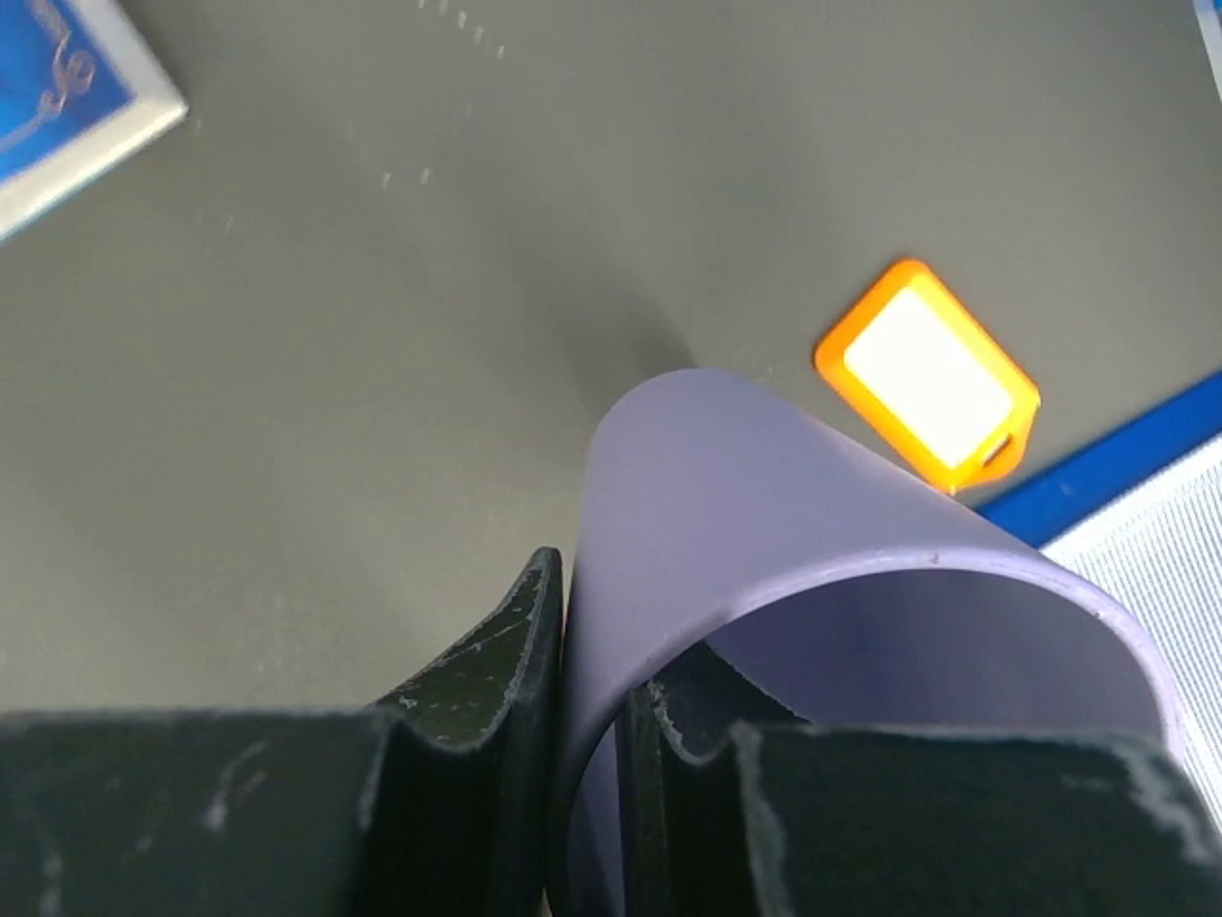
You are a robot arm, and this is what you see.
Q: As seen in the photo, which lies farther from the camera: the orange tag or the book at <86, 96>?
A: The orange tag.
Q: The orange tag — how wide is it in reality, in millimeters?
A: 49 millimeters.
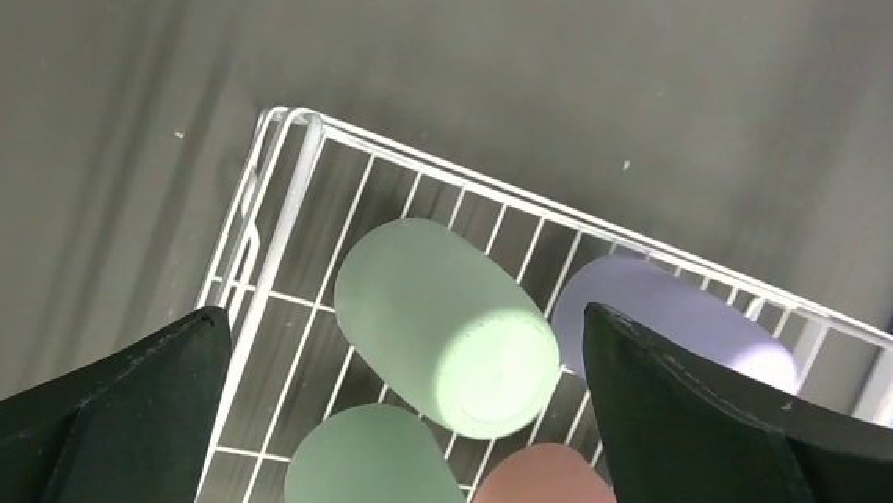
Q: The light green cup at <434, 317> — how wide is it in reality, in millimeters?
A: 65 millimeters.
